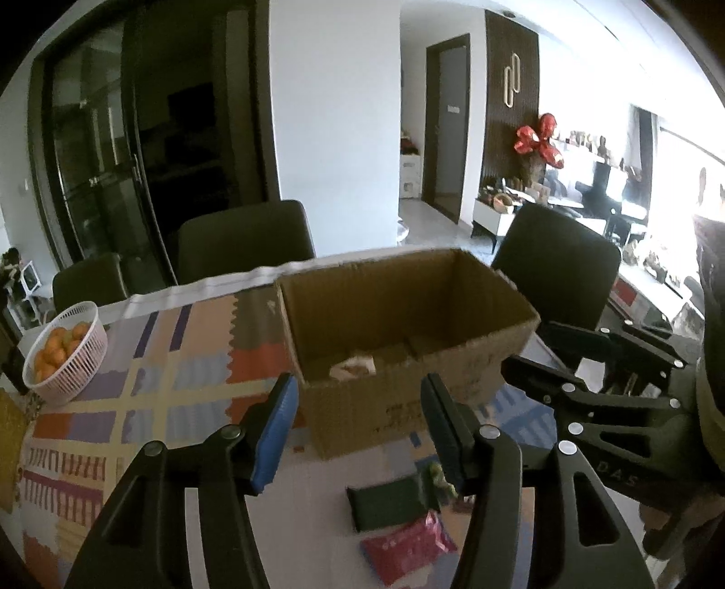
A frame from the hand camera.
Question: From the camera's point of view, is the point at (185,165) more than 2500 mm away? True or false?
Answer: False

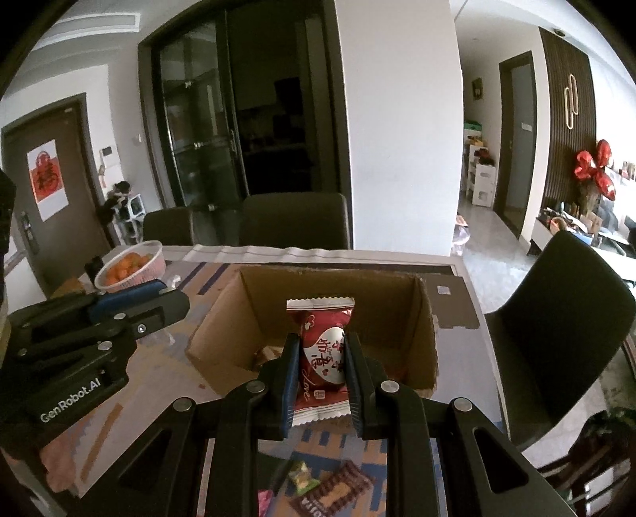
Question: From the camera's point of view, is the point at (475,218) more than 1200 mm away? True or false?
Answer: True

